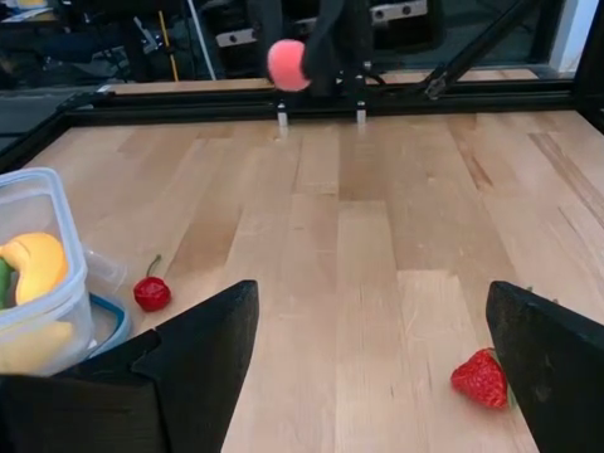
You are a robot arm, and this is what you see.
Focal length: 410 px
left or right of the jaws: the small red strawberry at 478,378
Right
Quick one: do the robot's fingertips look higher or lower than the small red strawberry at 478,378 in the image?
Higher
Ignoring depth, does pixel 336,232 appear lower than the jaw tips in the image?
No
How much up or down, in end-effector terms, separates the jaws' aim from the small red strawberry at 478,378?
10.2 centimeters down
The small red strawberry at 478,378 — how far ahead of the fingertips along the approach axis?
Around 9.1 centimeters
